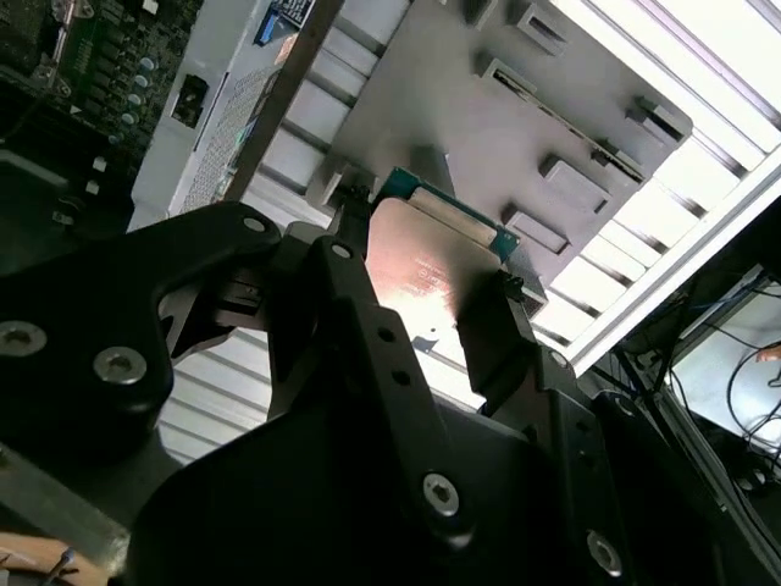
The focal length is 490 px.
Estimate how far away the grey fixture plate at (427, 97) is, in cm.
37.3
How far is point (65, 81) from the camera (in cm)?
32.1
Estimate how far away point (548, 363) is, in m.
0.115
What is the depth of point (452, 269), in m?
0.148
